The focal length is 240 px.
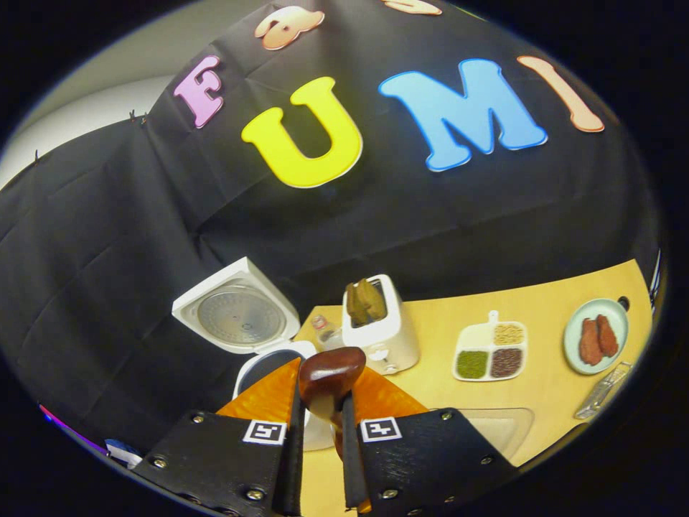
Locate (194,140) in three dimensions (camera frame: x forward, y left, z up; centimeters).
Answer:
(58.3, 50.2, 47.6)

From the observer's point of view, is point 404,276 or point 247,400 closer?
point 247,400

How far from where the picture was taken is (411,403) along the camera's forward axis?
85 millimetres

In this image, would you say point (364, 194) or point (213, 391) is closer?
point (364, 194)

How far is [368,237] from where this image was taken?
634 millimetres

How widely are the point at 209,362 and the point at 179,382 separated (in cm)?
17.6

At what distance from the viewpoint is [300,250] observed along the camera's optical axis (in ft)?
2.384

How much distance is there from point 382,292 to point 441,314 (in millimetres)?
191

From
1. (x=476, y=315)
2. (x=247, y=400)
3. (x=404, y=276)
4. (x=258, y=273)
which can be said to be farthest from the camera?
(x=404, y=276)

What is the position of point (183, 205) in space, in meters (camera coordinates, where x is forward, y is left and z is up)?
(0.735, 0.626, 0.244)

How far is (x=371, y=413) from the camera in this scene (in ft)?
0.258

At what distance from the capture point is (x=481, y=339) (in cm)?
40.7

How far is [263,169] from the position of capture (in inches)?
23.56

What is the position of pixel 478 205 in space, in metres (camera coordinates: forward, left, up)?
(0.479, -0.323, 0.143)

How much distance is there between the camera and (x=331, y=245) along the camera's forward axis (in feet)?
2.247

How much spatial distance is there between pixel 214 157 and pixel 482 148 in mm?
770

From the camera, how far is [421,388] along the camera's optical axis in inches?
15.35

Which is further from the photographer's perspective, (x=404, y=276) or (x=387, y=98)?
(x=404, y=276)

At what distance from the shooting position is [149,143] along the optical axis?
0.606m

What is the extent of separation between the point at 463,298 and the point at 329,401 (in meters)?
0.562

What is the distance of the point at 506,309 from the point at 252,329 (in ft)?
1.870

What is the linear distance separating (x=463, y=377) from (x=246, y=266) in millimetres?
464

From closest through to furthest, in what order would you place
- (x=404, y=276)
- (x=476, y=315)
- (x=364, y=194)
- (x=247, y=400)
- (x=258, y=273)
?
(x=247, y=400)
(x=258, y=273)
(x=476, y=315)
(x=364, y=194)
(x=404, y=276)
